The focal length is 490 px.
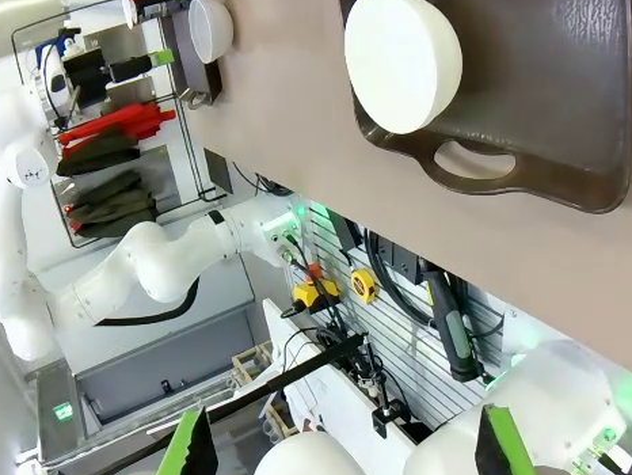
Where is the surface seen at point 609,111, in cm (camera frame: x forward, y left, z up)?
(26.1, -17.9, 8.2)

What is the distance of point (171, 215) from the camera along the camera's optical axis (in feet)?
14.689

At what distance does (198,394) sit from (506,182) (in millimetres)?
4897

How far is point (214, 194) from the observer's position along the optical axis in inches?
180.40

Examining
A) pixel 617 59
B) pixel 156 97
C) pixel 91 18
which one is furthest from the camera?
pixel 156 97

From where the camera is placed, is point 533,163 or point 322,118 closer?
point 533,163

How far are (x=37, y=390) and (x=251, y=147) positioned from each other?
14.984 feet

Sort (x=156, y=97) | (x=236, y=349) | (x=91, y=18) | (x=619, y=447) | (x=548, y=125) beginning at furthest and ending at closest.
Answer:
(x=236, y=349), (x=156, y=97), (x=91, y=18), (x=619, y=447), (x=548, y=125)

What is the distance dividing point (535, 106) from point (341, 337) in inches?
33.98

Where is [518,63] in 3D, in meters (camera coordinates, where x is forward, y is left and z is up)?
(0.311, -0.140, 0.125)

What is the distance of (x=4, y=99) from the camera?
0.634 m

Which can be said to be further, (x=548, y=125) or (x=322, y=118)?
(x=322, y=118)

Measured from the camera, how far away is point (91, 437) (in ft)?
13.155

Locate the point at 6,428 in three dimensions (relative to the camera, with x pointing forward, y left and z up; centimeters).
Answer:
(328.9, 259.4, -149.9)

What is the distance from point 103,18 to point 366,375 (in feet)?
11.093

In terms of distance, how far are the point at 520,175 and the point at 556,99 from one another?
61mm

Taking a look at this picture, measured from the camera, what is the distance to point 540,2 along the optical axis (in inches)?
10.77

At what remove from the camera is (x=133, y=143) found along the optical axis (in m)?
3.980

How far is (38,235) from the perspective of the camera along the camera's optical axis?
3.805 meters

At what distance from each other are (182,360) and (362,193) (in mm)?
4594

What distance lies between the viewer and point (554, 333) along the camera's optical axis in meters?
0.557

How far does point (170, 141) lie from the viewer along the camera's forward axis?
13.947 ft

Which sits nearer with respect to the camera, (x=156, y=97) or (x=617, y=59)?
(x=617, y=59)
